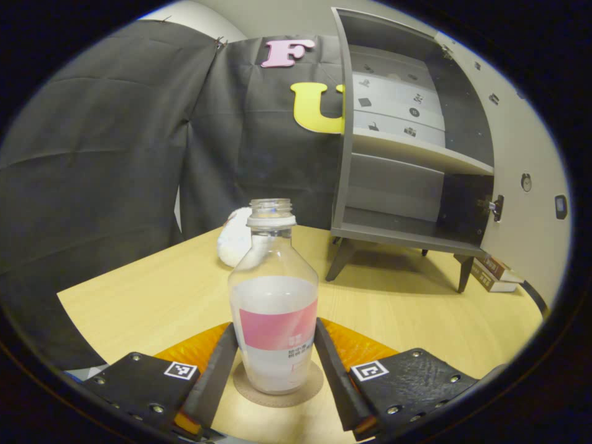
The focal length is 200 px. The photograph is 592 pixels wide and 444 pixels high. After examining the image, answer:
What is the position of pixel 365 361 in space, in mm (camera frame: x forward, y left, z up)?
(80, -43, -88)

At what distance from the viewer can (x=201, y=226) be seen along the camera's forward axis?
1.060m

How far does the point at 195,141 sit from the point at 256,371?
3.777 feet

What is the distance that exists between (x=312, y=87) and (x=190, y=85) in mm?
723

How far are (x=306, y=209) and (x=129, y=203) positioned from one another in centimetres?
85.3

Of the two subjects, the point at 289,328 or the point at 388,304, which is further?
the point at 388,304

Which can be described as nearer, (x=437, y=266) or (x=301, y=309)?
(x=301, y=309)

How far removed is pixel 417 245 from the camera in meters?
0.379

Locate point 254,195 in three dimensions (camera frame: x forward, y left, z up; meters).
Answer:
(0.963, 0.204, 0.154)

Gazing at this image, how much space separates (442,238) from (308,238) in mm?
486

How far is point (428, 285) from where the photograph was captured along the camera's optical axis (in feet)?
1.413

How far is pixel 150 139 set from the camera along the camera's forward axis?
692 millimetres

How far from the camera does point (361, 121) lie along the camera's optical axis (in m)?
0.585

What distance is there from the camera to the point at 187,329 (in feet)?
0.805

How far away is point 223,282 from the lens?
41.3cm

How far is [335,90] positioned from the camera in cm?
75.9

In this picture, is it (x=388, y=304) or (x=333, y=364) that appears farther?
(x=388, y=304)
